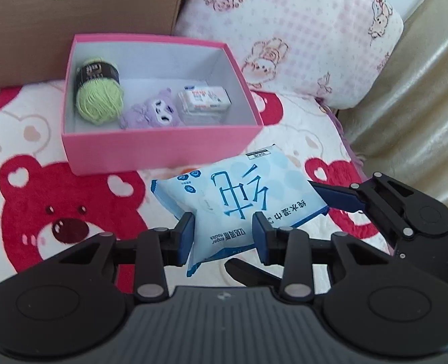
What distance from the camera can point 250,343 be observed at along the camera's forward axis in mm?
45

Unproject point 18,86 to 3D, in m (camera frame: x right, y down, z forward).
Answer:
(-0.387, -0.168, 0.327)

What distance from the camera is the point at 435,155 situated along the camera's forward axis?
59.2cm

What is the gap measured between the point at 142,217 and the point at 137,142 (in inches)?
4.46

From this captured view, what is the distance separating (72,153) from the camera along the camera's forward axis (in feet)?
0.903

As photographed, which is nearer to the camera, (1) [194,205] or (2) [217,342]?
(2) [217,342]

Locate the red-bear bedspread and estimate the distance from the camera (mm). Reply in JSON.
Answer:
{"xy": [18, 187], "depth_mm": 280}

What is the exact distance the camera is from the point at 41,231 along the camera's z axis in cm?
27.4

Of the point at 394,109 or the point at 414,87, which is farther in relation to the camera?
the point at 394,109

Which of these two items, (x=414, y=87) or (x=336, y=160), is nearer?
(x=336, y=160)

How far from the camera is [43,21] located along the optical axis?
254 mm

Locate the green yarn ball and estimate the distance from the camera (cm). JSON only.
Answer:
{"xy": [99, 103], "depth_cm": 32.8}

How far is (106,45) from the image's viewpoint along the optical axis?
0.343m

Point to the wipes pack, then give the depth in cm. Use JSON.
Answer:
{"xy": [237, 207], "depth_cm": 16.9}

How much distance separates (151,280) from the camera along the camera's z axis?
0.068m

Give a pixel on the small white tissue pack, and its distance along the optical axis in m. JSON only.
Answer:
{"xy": [205, 99], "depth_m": 0.420}

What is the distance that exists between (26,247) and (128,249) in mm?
288

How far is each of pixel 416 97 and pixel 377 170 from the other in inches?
12.23

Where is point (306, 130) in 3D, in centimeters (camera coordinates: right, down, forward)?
(19.9, -12.2, 57.5)

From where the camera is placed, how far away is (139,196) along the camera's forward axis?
14.31 inches

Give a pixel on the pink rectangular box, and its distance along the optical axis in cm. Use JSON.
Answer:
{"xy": [159, 149], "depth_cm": 33.7}

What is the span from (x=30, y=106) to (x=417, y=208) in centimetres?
53.7
